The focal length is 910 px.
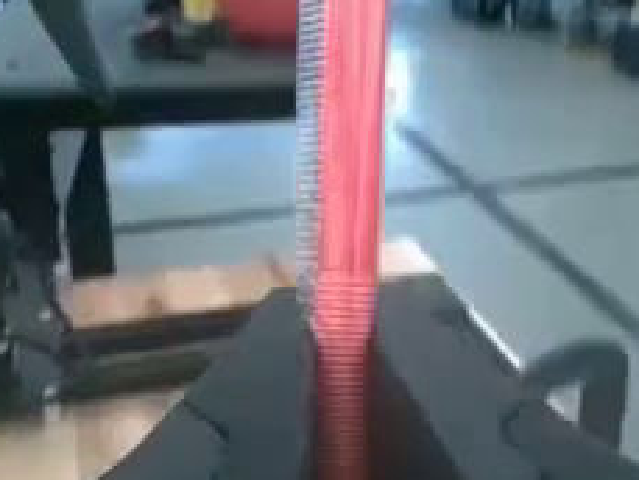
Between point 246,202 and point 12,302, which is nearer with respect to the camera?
point 12,302

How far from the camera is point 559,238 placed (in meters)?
2.912

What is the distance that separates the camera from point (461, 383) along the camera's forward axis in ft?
0.265

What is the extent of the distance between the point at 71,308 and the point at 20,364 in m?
0.108

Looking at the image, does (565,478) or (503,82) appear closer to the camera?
(565,478)

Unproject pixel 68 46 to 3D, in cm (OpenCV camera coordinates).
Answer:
(-7.6, -5.8, 26.3)

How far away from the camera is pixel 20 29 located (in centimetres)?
108.0

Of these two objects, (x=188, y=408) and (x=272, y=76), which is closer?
(x=188, y=408)

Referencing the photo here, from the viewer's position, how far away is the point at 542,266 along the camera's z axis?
8.991 feet

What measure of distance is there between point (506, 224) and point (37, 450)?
2516 mm

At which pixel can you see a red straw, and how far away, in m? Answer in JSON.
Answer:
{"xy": [341, 54], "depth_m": 0.092}

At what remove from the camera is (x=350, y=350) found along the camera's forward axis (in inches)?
3.70

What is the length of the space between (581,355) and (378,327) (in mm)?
585

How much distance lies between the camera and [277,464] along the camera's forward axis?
0.215 feet

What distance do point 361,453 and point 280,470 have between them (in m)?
0.031

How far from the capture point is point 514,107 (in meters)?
4.057

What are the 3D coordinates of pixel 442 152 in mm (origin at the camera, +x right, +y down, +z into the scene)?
(472, -350, 3592)

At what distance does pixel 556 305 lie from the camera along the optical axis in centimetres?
254.3
